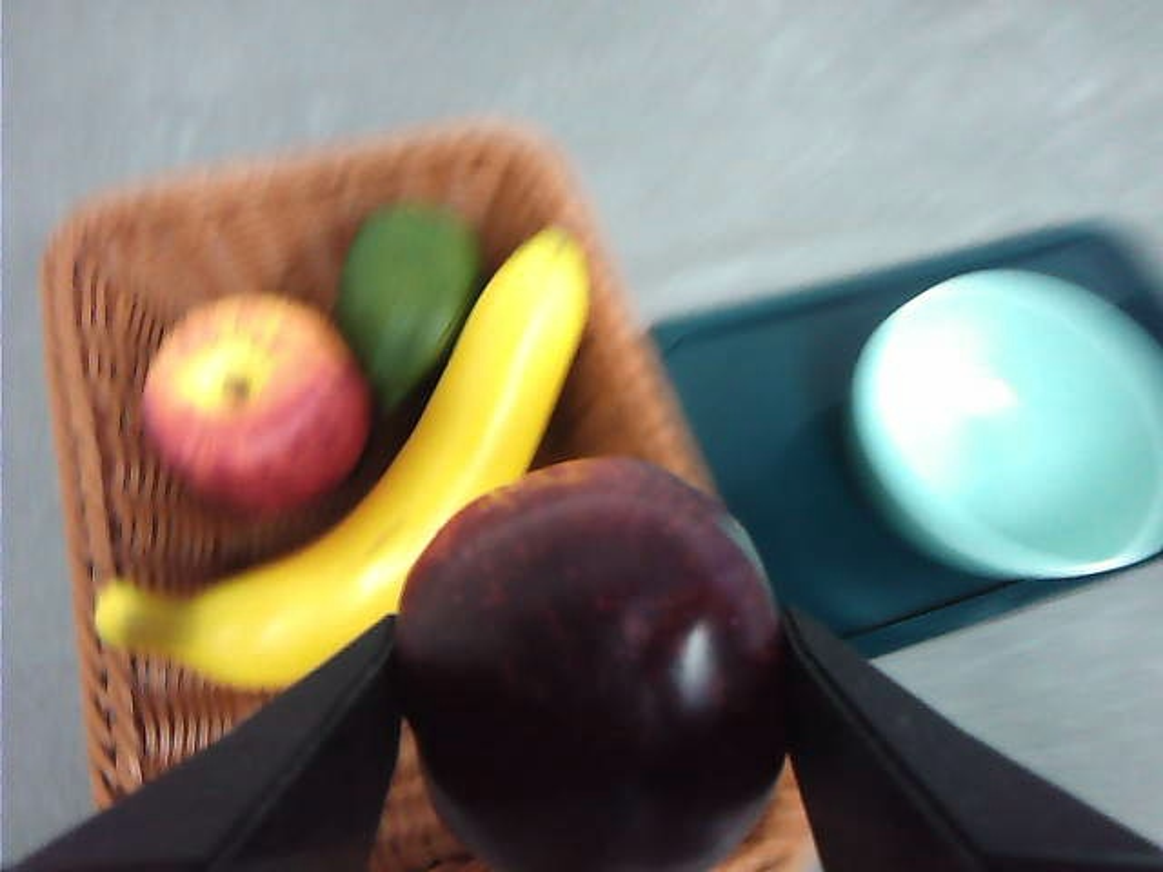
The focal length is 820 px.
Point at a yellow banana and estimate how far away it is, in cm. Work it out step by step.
Position in the image: (391, 511)
Edges: (173, 662), (585, 324)
Span in pixels = sqrt((585 - 173)**2 + (662 - 324)**2) = 533 px
True span ~ 17.2 cm
Distance from the camera = focal length * true span / span in pixels = 820 * 17.2 / 533 = 26.5 cm
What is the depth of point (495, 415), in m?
0.285
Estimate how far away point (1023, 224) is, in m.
0.420
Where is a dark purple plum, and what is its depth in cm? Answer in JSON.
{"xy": [591, 663], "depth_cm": 9.4}
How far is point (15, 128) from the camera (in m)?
0.392
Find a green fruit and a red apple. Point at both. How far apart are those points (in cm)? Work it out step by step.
Green fruit: at (409, 293), depth ~ 29.6 cm
Red apple: at (257, 402), depth ~ 26.4 cm
Offset across the image ~ 5.8 cm
Depth offset = 29.6 - 26.4 = 3.2 cm
Total distance = sqrt(offset across the image**2 + depth offset**2) = sqrt(5.8**2 + 3.2**2) = 6.6 cm
